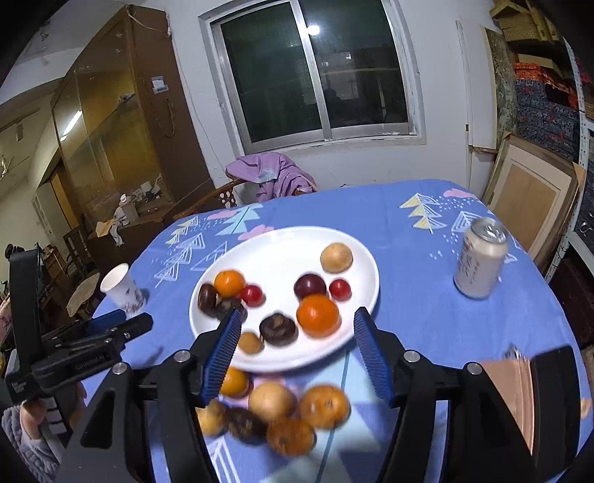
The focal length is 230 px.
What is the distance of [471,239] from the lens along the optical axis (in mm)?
208

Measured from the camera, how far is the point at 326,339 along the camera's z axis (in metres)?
0.235

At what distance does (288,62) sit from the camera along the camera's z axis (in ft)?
3.354

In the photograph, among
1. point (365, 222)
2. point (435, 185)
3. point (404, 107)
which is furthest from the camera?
point (404, 107)

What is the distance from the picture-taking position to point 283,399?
17.7 centimetres

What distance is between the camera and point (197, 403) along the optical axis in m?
0.062

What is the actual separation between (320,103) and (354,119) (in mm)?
229

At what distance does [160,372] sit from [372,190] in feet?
1.785

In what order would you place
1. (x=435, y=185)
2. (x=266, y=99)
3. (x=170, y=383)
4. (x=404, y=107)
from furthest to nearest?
(x=266, y=99) → (x=404, y=107) → (x=435, y=185) → (x=170, y=383)

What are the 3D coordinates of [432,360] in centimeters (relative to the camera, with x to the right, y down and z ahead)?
(14.1, 11.2, 19.1)

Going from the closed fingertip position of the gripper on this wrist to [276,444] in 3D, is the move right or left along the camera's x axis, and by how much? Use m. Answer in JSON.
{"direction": "left", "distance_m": 0.019}

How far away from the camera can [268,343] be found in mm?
237

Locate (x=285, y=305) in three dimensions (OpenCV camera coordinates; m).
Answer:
(-0.017, 0.069, 0.298)

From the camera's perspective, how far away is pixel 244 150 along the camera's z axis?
140.8 centimetres

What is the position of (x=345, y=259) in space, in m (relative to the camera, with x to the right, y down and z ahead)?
(0.064, 0.009, 0.310)

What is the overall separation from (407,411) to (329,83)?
4.820 ft

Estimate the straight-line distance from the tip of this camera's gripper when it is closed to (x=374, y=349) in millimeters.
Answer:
53

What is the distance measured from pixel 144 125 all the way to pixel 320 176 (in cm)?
106.5

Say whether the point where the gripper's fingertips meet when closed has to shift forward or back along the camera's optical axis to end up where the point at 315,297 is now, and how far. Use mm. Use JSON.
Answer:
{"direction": "forward", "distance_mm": 113}

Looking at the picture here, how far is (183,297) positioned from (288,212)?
0.289m

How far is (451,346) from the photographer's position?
0.195 meters

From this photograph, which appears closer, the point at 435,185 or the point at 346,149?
the point at 435,185

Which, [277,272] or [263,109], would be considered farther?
[263,109]

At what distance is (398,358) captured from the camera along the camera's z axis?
0.251ft

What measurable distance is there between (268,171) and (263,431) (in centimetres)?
105.5

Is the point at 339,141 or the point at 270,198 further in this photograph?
the point at 339,141

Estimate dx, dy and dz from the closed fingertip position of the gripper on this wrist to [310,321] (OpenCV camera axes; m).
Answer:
(0.012, 0.033, 0.099)
